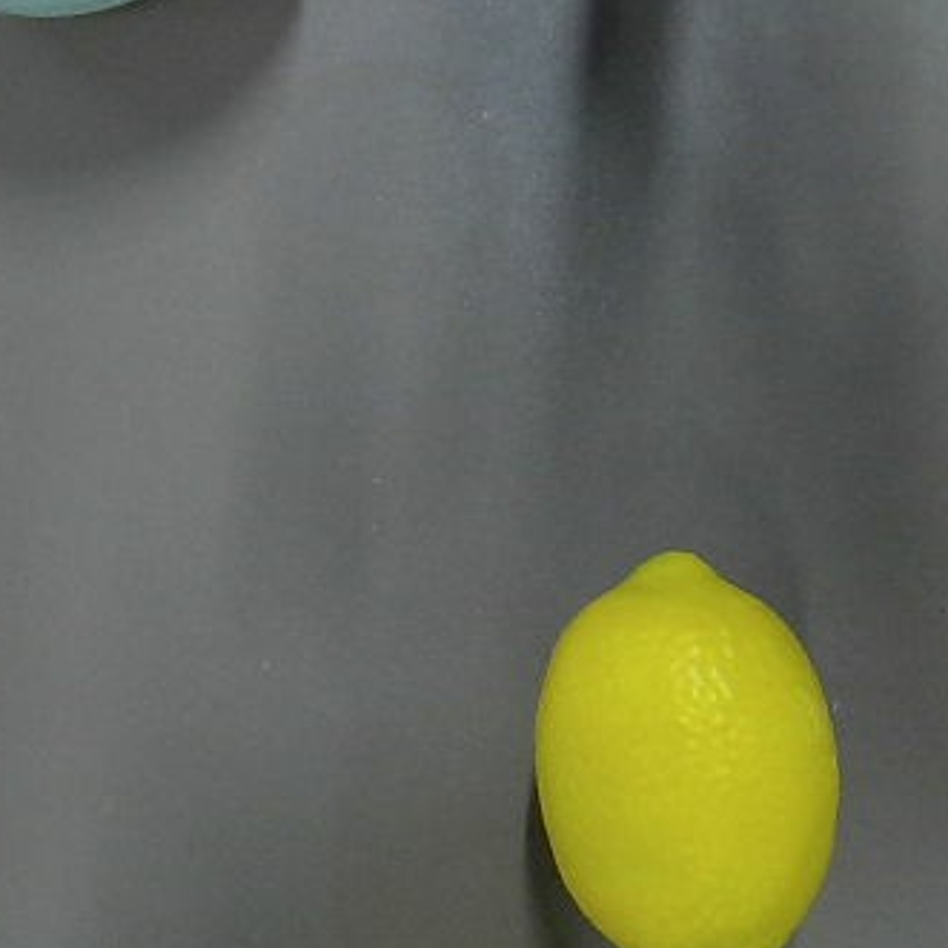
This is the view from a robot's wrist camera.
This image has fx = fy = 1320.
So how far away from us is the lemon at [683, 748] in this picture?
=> It's roughly 26.4 cm from the lens.
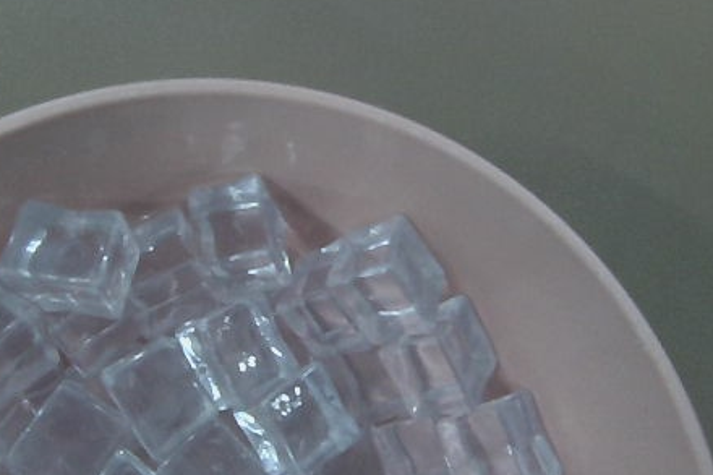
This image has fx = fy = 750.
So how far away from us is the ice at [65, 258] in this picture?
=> It's roughly 17.1 cm from the lens.
